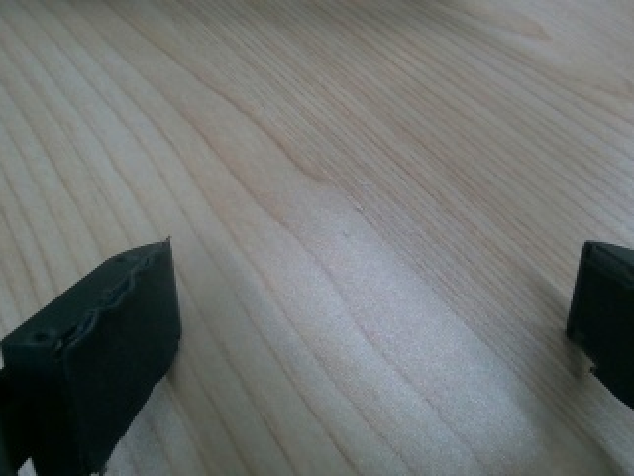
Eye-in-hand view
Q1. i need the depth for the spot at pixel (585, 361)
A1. Roughly 92 millimetres.

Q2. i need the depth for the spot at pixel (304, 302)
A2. Roughly 101 millimetres.

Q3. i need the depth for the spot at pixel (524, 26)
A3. Roughly 141 millimetres.

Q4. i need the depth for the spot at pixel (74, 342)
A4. Roughly 55 millimetres.

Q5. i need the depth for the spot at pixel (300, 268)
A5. Roughly 105 millimetres.

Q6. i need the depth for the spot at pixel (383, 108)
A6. Roughly 128 millimetres.

